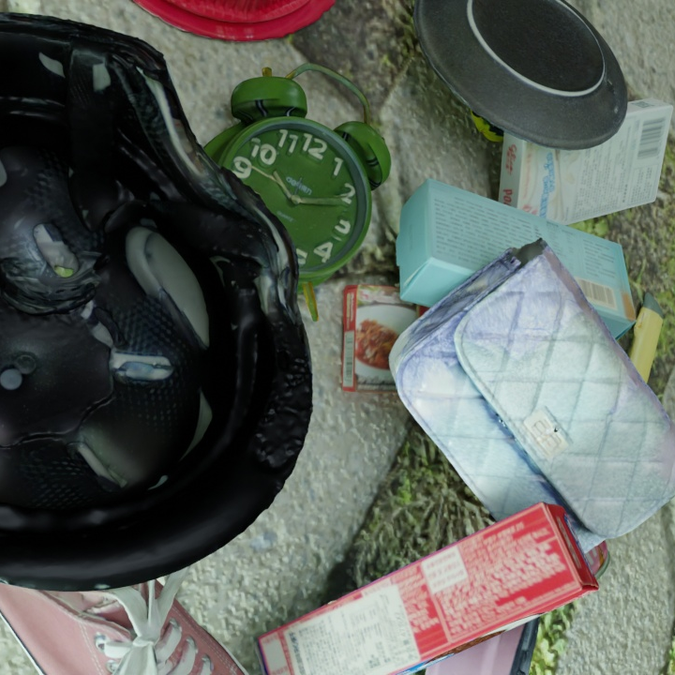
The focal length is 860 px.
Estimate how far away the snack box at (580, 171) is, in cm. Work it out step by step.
Opposite edges: (498, 190), (666, 146)
Real span ≈ 13.7 cm
Span in the image = sqrt((666 - 498)^2 + (190 - 146)^2) = 174 px
Distance = focal length * real span / span in the image = 860 * 13.7 / 174 = 67.7 cm
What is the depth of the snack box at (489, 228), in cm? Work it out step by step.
Opposite edges: (396, 237), (627, 275)
Real span ≈ 16.9 cm
Span in the image = sqrt((627 - 396)^2 + (275 - 237)^2) = 234 px
Distance = focal length * real span / span in the image = 860 * 16.9 / 234 = 62.1 cm
